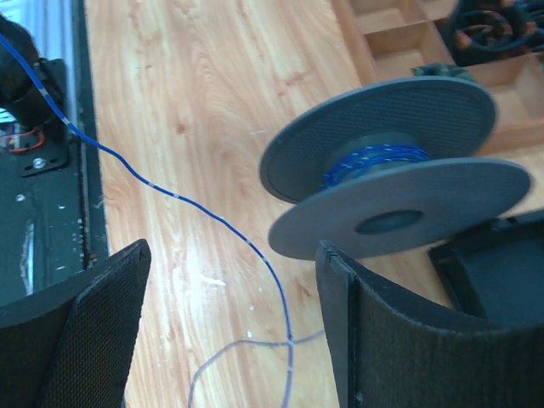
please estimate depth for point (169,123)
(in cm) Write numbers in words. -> Forty-nine centimetres.
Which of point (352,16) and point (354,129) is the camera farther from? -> Point (352,16).
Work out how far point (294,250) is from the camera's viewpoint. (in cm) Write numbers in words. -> Thirty-two centimetres.
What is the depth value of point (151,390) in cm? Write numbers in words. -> Thirty-six centimetres.
